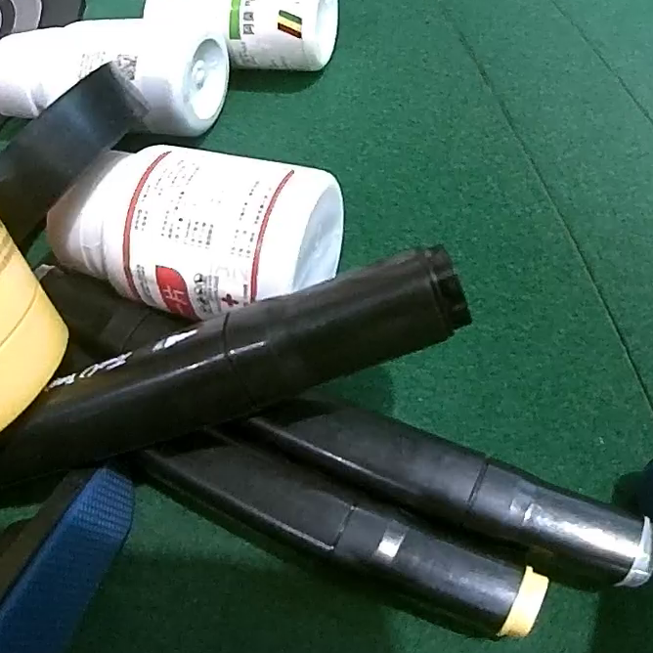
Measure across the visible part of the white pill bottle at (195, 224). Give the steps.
True size: about 3.3 cm
Edges: (181, 316), (207, 152)
Size in pixels = sqrt((207 - 181)^2 + (316 - 152)^2) = 166 px
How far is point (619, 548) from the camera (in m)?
0.091
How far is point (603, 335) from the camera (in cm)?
13.1
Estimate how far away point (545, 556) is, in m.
0.096
